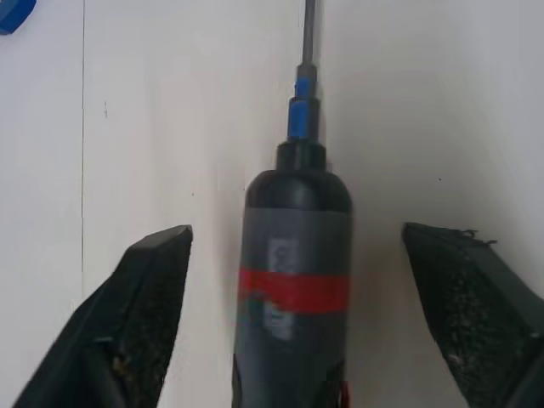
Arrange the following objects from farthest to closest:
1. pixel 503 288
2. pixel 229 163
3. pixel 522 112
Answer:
pixel 229 163 > pixel 522 112 > pixel 503 288

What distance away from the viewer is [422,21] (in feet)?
0.328

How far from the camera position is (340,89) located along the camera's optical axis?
0.110m

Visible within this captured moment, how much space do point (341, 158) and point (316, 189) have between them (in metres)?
0.024

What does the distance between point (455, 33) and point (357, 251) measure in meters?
0.069

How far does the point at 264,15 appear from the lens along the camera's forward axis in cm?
12.8

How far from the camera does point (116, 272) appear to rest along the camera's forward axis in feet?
0.222

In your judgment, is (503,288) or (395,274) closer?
(503,288)

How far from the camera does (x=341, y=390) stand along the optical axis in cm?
9.0

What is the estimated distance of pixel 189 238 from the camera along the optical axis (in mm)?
107

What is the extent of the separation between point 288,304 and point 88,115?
0.168 metres

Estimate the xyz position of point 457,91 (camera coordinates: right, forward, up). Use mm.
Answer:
(53, 95, 32)

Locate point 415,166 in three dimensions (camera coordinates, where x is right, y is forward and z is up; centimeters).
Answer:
(4.2, 9.8, 1.2)

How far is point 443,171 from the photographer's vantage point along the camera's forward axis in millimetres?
95

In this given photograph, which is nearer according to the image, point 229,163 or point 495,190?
point 495,190

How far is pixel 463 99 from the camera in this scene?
3.69 inches

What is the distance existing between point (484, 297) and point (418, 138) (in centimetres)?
5.2

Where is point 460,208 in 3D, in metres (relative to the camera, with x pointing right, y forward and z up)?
(0.052, 0.092, -0.001)

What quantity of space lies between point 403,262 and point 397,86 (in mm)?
53

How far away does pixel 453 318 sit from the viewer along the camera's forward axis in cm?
7.3

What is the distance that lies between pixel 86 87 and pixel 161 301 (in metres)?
0.170

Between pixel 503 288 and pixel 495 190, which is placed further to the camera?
pixel 495 190

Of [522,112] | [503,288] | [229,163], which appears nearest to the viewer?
[503,288]
